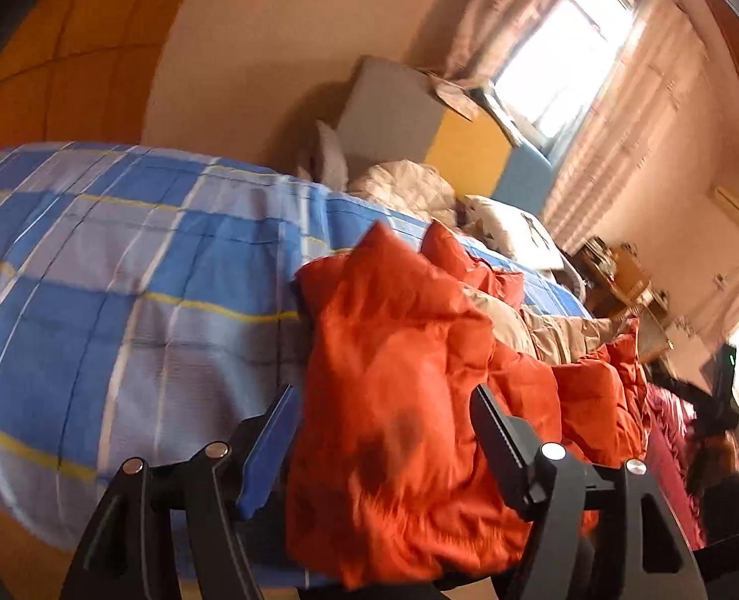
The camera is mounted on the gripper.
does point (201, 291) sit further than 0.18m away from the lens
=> Yes
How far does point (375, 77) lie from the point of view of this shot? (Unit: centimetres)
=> Depth: 91.4cm.
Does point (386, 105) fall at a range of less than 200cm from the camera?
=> Yes
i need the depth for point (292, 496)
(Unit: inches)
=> Estimated at 5.1in.
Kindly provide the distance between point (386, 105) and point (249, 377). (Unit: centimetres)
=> I'd say 109.0cm.
